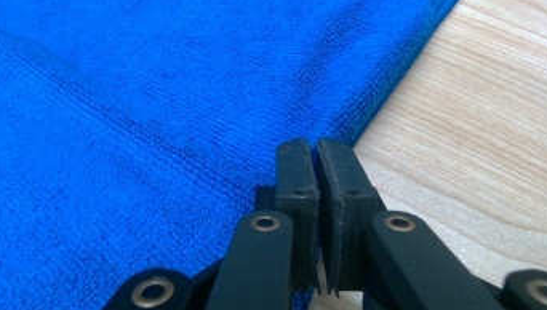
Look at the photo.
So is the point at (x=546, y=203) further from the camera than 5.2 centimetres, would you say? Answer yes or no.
Yes.
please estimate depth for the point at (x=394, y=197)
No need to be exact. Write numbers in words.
Eleven centimetres.
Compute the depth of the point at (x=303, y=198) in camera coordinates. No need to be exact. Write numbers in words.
Seven centimetres.
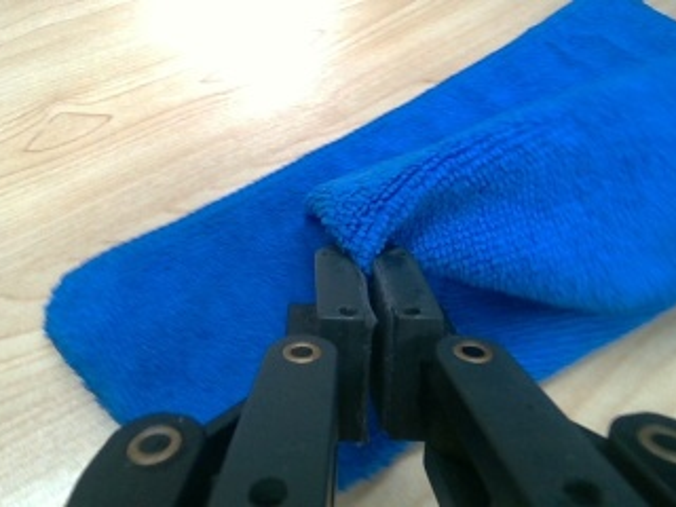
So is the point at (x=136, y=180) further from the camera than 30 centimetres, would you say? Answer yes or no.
No.
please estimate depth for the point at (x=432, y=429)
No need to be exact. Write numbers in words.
Eight centimetres.
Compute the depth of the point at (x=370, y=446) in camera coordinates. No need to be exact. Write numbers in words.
Ten centimetres.
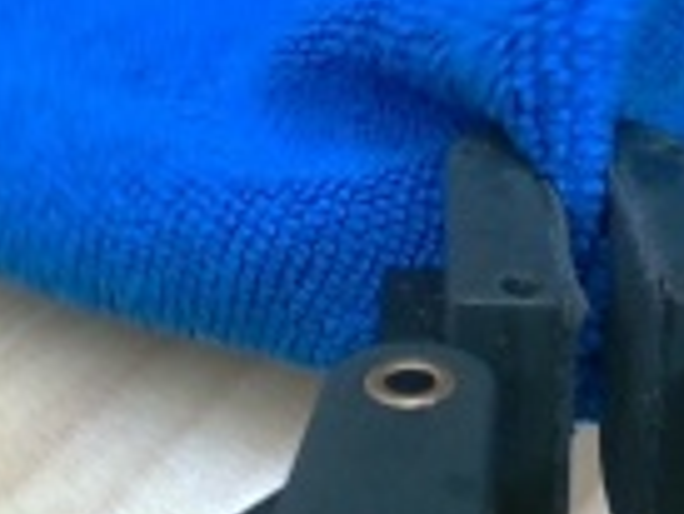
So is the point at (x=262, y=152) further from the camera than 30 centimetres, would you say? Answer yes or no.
No.
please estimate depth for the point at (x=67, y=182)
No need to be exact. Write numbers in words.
Thirteen centimetres.
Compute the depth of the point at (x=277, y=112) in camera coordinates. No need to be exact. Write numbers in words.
Thirteen centimetres.
